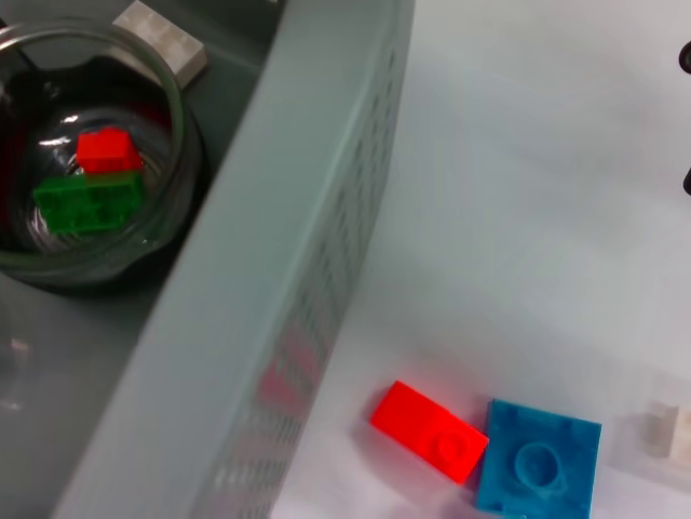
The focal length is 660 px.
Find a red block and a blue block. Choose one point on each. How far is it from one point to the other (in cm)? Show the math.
Red block: pixel (451, 446), depth ≈ 18.8 cm
Blue block: pixel (541, 454), depth ≈ 19.4 cm
Offset across the image ≈ 2.8 cm
Depth offset = 19.4 − 18.8 = 0.6 cm
Total distance = √(offset across the image² + depth offset²) = √(2.8² + 0.6²) = 2.9 cm
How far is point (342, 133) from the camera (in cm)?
6.2
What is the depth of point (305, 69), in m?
0.06
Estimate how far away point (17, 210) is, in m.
0.21
